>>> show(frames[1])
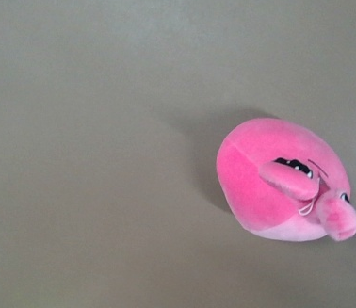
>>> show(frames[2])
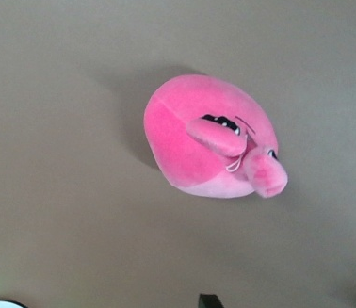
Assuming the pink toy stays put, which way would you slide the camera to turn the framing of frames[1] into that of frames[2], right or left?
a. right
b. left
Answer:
a
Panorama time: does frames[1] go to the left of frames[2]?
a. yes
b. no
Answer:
a
